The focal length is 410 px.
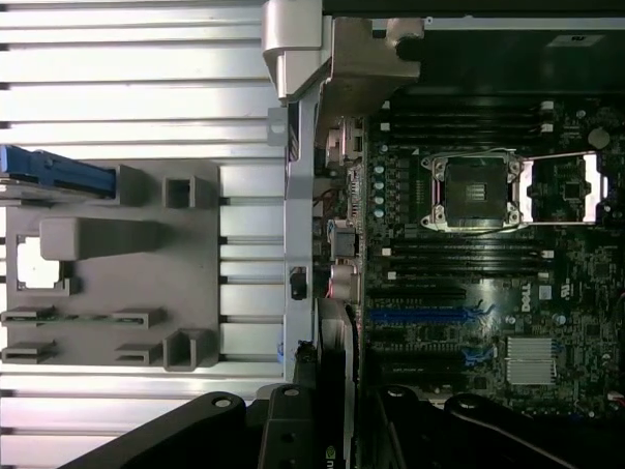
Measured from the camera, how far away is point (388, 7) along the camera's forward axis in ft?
0.778

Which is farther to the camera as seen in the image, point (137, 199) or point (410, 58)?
point (137, 199)

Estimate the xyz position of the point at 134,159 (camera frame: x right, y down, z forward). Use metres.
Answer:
(-0.181, -0.076, 0.415)

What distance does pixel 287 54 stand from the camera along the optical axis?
0.795ft

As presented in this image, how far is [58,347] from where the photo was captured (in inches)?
16.31

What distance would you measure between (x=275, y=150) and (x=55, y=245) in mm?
214

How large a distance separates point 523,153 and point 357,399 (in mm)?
337

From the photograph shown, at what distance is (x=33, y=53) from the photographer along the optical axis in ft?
1.384

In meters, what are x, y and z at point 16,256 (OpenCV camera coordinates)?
(-0.300, 0.022, 0.411)

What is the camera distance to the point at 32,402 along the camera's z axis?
425mm

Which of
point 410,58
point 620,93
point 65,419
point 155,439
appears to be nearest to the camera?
point 155,439

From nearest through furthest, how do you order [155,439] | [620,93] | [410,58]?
[155,439] < [410,58] < [620,93]

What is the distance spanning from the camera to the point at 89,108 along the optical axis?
16.49 inches

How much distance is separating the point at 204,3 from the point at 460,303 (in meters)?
0.392

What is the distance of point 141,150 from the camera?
1.367 feet

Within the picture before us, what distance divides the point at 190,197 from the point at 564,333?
373 mm

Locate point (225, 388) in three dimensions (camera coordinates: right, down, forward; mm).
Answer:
(-89, 158, 415)

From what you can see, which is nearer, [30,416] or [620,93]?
[620,93]

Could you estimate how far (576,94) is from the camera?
375mm

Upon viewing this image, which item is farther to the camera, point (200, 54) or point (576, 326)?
point (200, 54)

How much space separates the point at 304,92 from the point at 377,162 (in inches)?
5.85

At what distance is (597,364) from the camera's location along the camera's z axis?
38.0 centimetres

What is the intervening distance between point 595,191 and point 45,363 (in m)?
0.541
